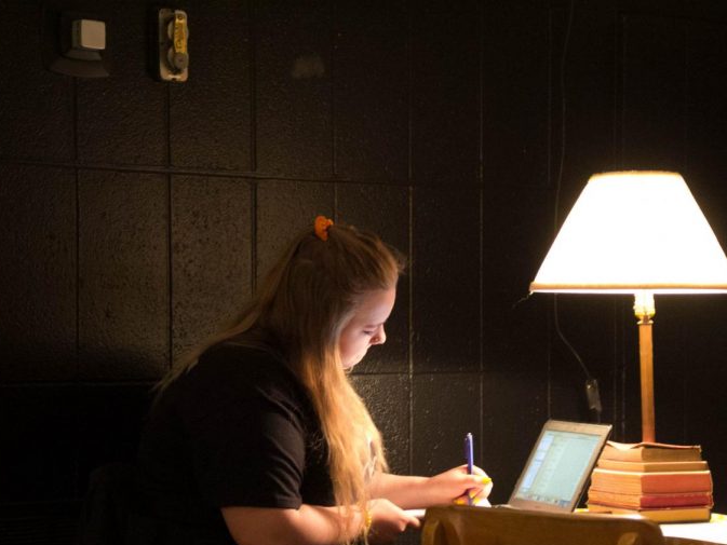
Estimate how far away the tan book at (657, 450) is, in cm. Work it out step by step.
Opposite edges: (602, 451), (701, 453)
Physical size: about 23.8 cm
Size in the image = sqrt((701 - 602)^2 + (453 - 451)^2) = 99 px
Focal length: about 1170 px
Depth = focal length * physical size / size in the image = 1170 * 23.8 / 99 = 281.3 cm
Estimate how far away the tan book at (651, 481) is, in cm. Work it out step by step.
Opposite edges: (590, 481), (712, 482)
Physical size: about 29.3 cm
Size in the image = sqrt((712 - 590)^2 + (482 - 481)^2) = 122 px
Depth = focal length * physical size / size in the image = 1170 * 29.3 / 122 = 281.0 cm
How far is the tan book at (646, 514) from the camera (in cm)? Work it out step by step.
Opposite edges: (585, 512), (711, 514)
Physical size: about 30.4 cm
Size in the image = sqrt((711 - 585)^2 + (514 - 512)^2) = 126 px
Depth = focal length * physical size / size in the image = 1170 * 30.4 / 126 = 282.3 cm
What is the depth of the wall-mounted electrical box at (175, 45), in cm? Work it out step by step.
Opposite edges: (173, 8), (173, 82)
Physical size: about 18.4 cm
Size in the image = 82 - 8 = 74 px
Depth = focal length * physical size / size in the image = 1170 * 18.4 / 74 = 290.9 cm
